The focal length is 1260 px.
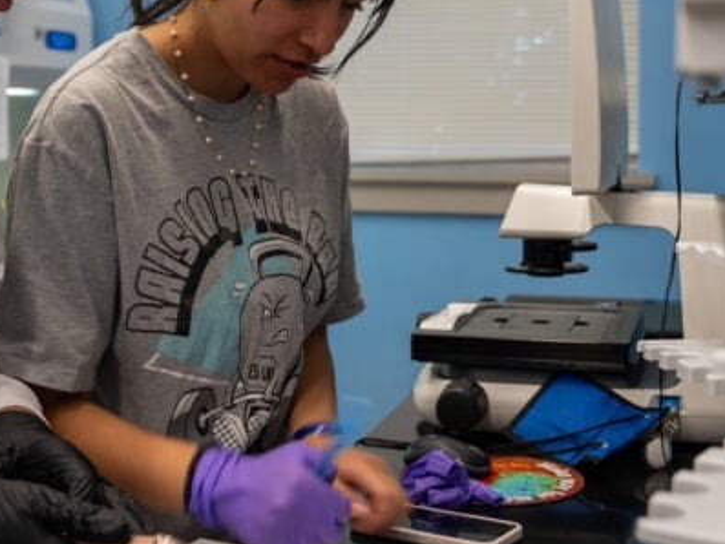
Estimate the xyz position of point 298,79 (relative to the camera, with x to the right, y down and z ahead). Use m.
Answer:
(-0.06, -0.19, 1.24)

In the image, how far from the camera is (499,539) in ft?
3.81

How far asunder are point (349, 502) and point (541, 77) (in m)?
2.48

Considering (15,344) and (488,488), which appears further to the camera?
(488,488)

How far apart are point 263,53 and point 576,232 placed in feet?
1.99

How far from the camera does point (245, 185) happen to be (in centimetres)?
120

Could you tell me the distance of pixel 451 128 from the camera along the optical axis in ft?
11.1

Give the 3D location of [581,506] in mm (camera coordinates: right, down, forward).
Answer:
(212, 231, 1335)

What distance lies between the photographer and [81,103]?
42.4 inches

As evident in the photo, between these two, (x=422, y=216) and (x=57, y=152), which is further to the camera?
(x=422, y=216)

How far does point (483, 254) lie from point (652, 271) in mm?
411

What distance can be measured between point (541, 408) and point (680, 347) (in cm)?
80

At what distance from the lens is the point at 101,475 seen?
0.99 m

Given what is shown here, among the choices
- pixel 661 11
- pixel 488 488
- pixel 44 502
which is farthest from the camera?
pixel 661 11

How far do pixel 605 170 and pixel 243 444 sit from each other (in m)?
0.58

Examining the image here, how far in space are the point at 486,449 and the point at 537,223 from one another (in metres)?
0.29

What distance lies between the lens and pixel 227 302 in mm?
1156

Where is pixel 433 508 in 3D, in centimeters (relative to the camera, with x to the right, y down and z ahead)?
(6, 22, 126)

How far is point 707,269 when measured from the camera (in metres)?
1.64

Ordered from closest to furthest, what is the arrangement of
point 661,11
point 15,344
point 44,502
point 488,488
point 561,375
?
point 44,502 → point 15,344 → point 488,488 → point 561,375 → point 661,11

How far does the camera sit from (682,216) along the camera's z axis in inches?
64.4

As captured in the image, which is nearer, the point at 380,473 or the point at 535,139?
the point at 380,473

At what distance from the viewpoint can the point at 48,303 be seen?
3.46 feet
